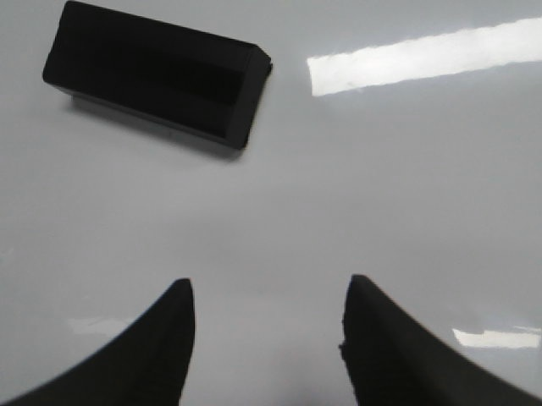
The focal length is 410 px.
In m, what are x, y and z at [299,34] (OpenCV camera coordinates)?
(0.014, -0.091, 0.236)

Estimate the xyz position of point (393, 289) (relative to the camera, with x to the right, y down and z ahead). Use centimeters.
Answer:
(6.1, 4.9, 21.2)

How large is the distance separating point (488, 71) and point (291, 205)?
0.394 feet

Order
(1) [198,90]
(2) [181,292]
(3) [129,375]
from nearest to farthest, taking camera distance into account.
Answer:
1. (3) [129,375]
2. (2) [181,292]
3. (1) [198,90]

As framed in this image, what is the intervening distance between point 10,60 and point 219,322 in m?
0.23

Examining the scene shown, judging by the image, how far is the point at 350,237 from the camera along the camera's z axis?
0.720 feet

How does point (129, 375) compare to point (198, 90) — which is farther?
point (198, 90)

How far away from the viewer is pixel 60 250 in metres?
0.26

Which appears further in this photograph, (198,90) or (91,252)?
(91,252)

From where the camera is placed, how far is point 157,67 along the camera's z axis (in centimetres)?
22.6

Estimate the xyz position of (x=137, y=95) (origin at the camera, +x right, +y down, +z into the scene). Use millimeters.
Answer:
(-75, -54, 229)

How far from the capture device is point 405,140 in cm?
21.7

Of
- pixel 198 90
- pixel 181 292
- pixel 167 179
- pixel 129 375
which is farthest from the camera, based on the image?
pixel 167 179

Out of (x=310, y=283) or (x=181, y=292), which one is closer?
(x=181, y=292)

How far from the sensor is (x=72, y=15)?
0.24 metres

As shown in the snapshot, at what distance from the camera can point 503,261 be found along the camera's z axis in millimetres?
201

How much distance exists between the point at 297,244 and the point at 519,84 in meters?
0.14

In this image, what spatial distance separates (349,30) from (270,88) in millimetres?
53

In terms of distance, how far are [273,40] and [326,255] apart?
126 mm

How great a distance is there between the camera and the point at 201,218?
241 millimetres

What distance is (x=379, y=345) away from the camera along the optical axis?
8.6cm

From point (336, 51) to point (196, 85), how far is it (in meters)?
0.08

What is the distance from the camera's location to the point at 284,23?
0.24m
